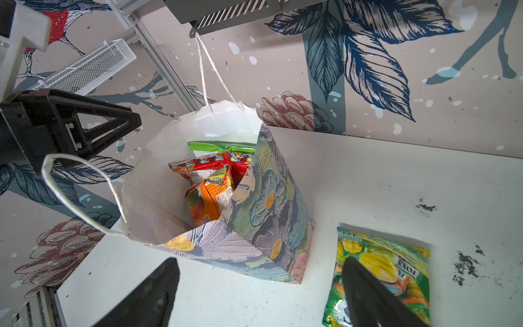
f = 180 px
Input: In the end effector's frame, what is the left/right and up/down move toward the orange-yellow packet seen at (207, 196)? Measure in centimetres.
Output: 8 cm to the left and 9 cm down.
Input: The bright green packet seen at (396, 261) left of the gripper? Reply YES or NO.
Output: NO.
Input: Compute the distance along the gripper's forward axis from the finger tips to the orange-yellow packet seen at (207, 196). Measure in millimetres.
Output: About 172 mm.
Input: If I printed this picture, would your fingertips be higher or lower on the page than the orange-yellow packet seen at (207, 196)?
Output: Lower.
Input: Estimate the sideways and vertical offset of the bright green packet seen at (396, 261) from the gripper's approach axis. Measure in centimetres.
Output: 21 cm to the right and 17 cm down.
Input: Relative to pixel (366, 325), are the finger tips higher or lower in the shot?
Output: Higher.
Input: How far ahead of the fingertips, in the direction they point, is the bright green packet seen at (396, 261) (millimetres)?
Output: About 127 mm.
